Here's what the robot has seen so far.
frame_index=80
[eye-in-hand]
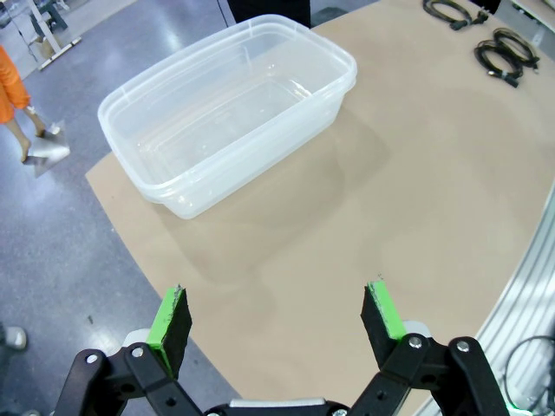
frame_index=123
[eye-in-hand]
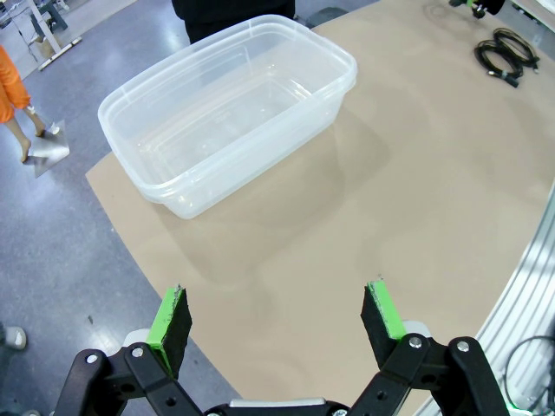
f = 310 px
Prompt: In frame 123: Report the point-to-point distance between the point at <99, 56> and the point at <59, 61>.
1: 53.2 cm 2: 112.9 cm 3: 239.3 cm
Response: 1

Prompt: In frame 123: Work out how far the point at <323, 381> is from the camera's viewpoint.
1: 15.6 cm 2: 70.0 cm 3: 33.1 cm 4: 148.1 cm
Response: 3

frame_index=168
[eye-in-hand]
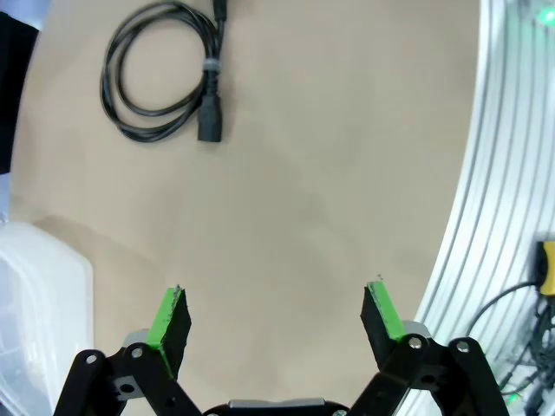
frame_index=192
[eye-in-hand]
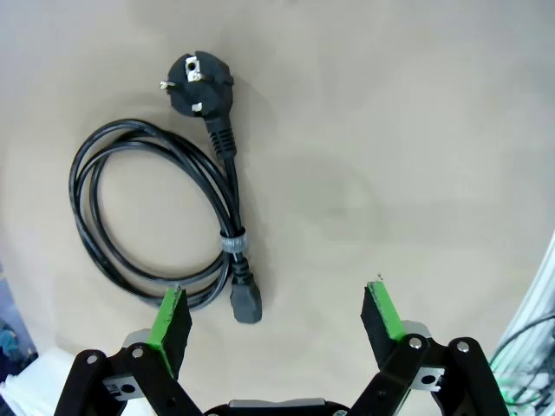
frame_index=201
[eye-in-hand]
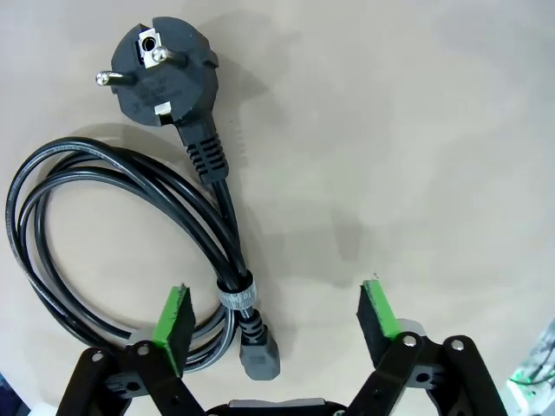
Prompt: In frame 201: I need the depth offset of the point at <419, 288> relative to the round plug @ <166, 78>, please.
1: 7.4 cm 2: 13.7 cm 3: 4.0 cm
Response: 1

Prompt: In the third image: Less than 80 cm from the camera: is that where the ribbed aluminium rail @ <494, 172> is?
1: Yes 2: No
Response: 1

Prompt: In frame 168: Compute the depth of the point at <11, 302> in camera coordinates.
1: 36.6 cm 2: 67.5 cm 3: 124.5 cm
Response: 1

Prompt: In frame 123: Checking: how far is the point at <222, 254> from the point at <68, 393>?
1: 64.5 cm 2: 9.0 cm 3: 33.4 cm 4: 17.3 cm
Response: 3

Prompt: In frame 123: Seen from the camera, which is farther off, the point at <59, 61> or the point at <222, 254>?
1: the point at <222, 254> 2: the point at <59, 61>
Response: 2

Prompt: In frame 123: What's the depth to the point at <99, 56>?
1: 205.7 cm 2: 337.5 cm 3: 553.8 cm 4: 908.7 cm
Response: 1

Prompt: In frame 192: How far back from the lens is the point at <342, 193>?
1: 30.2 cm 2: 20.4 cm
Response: 2

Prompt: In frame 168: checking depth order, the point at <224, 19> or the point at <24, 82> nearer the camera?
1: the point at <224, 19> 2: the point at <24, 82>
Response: 1

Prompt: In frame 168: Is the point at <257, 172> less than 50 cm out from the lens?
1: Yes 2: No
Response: 1

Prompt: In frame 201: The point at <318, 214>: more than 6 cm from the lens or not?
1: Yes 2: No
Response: 1

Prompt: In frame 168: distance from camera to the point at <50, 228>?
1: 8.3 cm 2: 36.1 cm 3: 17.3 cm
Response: 2

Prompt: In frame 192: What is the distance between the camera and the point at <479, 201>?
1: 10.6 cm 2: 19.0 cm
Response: 2

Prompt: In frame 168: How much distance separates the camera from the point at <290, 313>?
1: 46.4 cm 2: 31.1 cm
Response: 2

